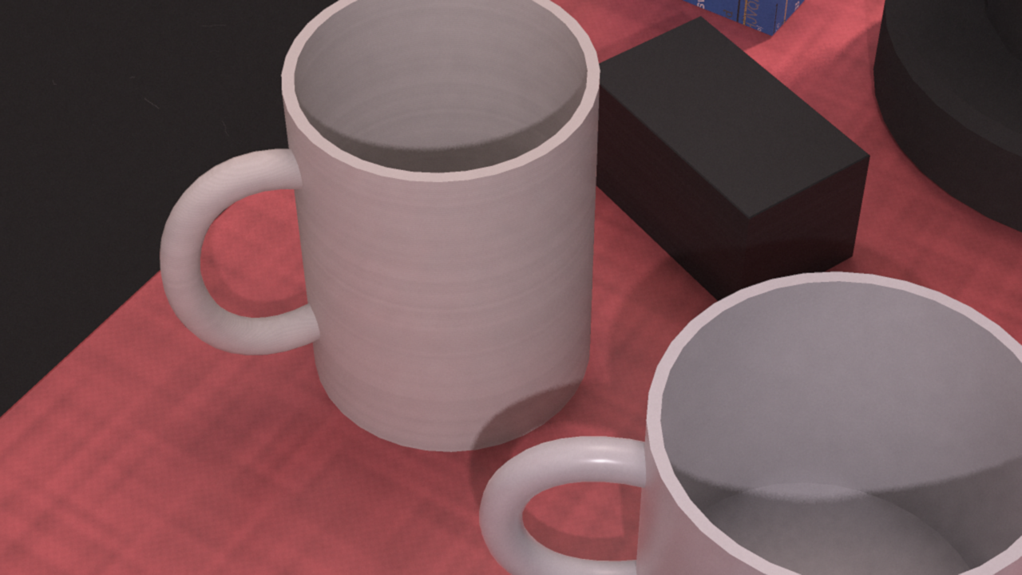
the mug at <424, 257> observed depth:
0.457 metres
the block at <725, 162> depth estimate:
0.527 metres
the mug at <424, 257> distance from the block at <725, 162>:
0.109 metres
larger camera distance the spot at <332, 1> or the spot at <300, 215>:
the spot at <332, 1>
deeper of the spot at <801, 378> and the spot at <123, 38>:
the spot at <123, 38>
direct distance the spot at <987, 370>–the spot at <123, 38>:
1.733 metres
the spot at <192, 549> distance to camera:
0.489 metres
